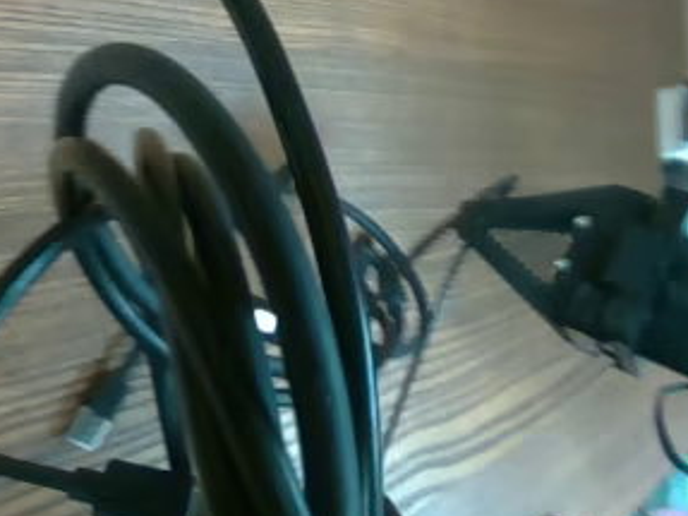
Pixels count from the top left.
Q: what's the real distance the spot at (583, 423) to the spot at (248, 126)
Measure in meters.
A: 0.415 meters
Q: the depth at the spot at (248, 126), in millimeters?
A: 362 millimeters
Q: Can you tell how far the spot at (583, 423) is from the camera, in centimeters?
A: 63.7 centimeters
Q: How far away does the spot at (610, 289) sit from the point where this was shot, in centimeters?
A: 30.9 centimeters
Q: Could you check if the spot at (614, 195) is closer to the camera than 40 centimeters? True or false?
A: True
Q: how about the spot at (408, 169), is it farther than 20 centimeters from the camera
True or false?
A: True
